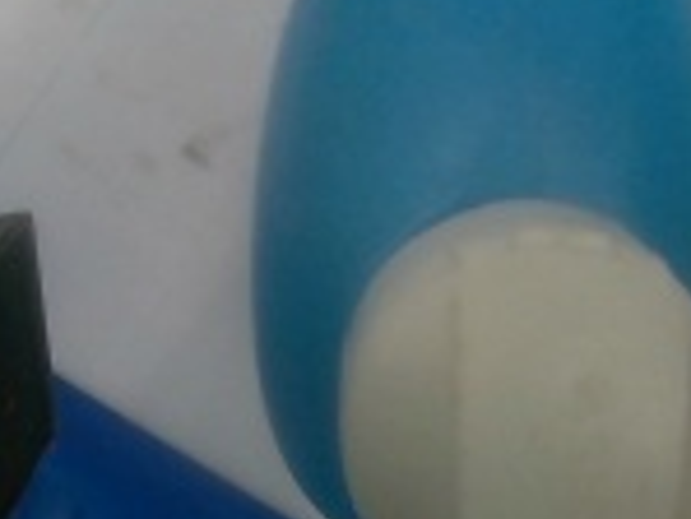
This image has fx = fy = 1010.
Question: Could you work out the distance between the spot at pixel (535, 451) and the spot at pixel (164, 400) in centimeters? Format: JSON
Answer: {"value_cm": 23.5}

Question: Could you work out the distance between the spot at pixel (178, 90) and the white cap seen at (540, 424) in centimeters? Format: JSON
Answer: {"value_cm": 21.1}

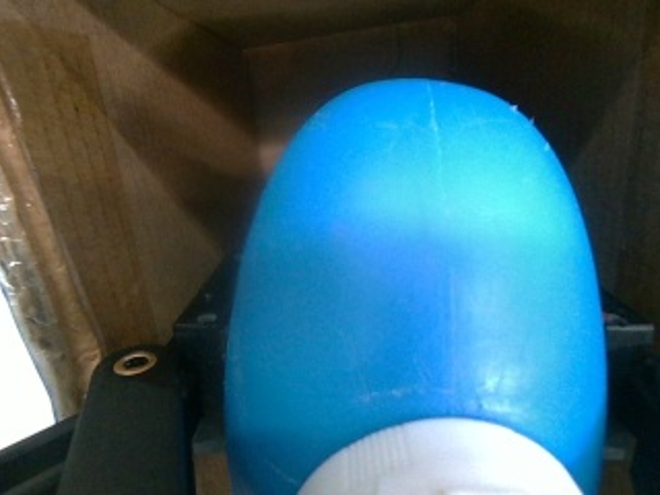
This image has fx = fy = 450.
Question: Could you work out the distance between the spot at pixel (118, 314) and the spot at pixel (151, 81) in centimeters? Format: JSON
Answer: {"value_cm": 5.6}

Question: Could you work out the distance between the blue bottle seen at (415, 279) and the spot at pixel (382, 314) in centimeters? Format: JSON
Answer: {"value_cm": 0.6}

